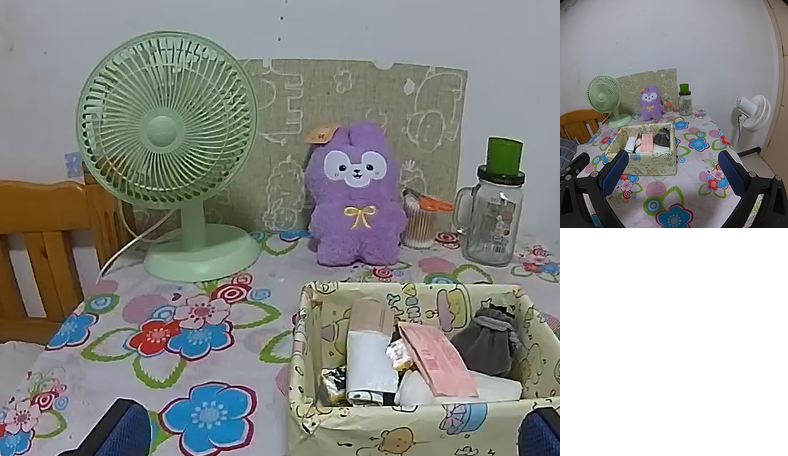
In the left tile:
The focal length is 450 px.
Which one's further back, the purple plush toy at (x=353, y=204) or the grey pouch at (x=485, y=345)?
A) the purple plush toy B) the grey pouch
A) the purple plush toy
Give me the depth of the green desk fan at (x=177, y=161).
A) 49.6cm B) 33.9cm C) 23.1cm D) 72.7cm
A) 49.6cm
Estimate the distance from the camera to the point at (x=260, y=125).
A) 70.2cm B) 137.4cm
A) 70.2cm
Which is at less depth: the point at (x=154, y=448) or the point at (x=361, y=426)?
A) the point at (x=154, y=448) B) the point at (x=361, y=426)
B) the point at (x=361, y=426)
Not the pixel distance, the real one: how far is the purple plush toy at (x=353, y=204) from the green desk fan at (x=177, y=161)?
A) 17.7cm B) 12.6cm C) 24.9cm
C) 24.9cm
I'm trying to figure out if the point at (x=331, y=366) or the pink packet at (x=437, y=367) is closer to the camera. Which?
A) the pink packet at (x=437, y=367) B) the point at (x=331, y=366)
A) the pink packet at (x=437, y=367)
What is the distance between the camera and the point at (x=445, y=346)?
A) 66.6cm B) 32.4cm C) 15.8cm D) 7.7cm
B) 32.4cm
